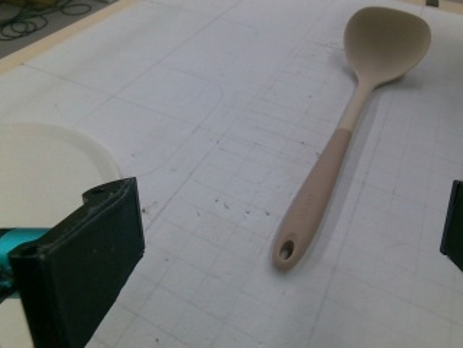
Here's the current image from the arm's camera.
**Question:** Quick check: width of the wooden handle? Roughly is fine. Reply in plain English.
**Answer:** Looks like 20 millimeters.

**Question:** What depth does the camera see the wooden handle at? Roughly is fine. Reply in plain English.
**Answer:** Depth: 213 millimeters.

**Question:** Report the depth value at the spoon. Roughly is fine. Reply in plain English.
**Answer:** It's roughly 336 millimeters from the lens.

